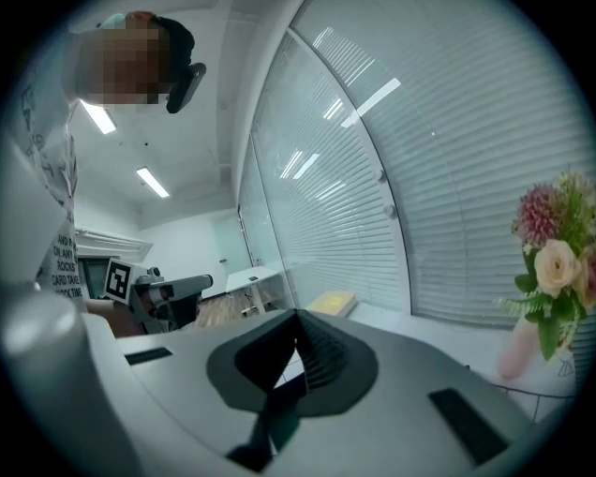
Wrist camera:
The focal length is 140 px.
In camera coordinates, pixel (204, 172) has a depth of 3200 millimeters.
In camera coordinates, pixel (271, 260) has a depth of 1776 millimeters.
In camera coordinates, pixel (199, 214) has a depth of 3870 millimeters.
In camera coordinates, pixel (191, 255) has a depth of 3708 millimeters.
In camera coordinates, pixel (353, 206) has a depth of 500 millimeters.
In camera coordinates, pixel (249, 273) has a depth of 2112 millimeters.
